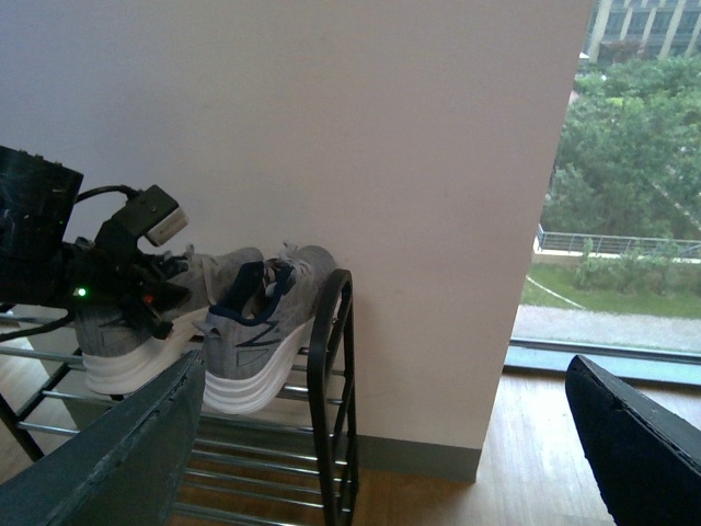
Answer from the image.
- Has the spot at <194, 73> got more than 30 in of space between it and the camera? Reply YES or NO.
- NO.
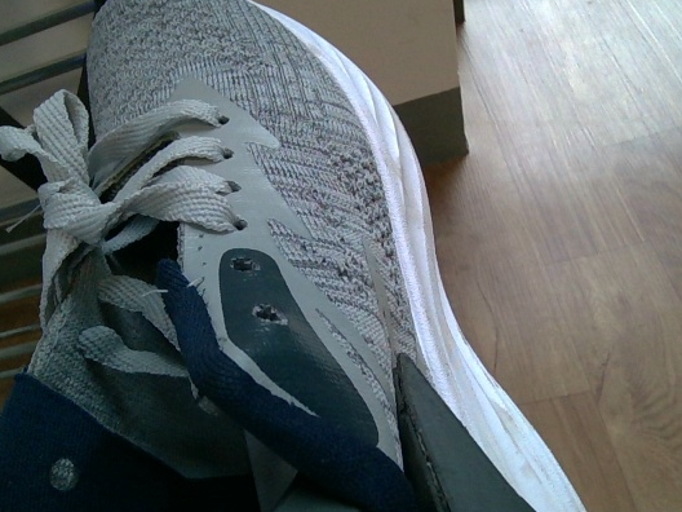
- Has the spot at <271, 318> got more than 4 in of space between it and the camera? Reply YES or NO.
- NO.
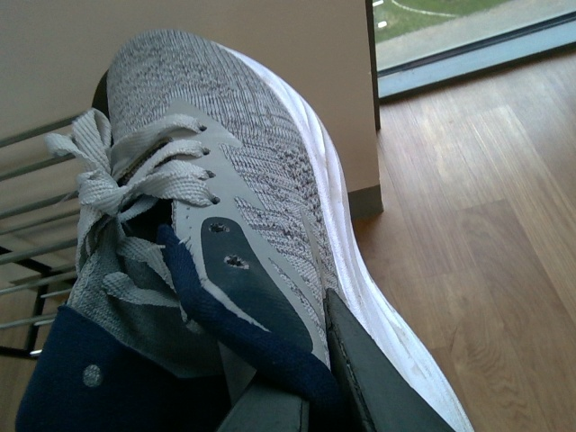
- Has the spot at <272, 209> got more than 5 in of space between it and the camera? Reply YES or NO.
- NO.
